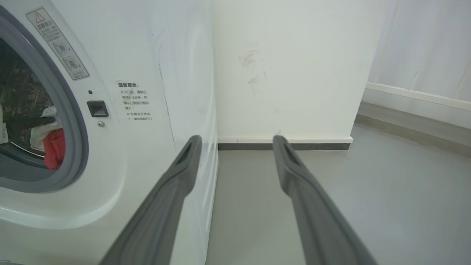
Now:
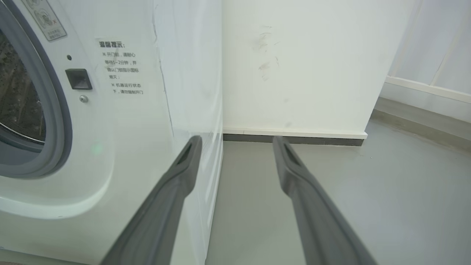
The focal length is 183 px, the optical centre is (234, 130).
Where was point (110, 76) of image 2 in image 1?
[126, 108]
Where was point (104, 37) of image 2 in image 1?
[122, 80]
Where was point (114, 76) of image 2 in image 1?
[129, 108]
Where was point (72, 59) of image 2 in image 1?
[92, 93]
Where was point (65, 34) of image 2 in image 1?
[88, 75]
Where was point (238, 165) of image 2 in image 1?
[233, 172]
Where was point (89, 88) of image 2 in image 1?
[106, 115]
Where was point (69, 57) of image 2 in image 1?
[90, 92]
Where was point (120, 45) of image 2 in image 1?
[134, 85]
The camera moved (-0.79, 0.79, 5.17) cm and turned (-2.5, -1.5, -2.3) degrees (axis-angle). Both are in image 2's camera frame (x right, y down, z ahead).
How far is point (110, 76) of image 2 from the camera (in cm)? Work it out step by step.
Match in image 1: (126, 108)
Lens distortion: small
Without the rotation = (126, 108) rotated by (2.5, 1.5, 2.3) degrees = (133, 96)
Shift in x = 133 - 110 = 23 px
Pixels from centre = 133 - 234 = -101 px
Depth = (focal length × move right - pixels from centre × move ahead) / shift = (183 × (-0.79) - (-101) × 5.17) / 23 = (-144.57 - (-522.17)) / 23 = 377.6 / 23 = 16.4 cm
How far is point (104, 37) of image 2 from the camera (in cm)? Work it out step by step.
Match in image 1: (122, 80)
Lens distortion: small
Without the rotation = (122, 80) rotated by (2.5, 1.5, 2.3) degrees = (129, 68)
Shift in y = 68 - 37 = 31 px
Pixels from centre = 68 - 130 = -62 px
Depth = (focal length × move down - pixels from centre × move ahead) / shift = (183 × 0.79 - (-62) × 5.17) / 31 = (144.57 - (-320.54)) / 31 = 465.11 / 31 = 15.0 cm
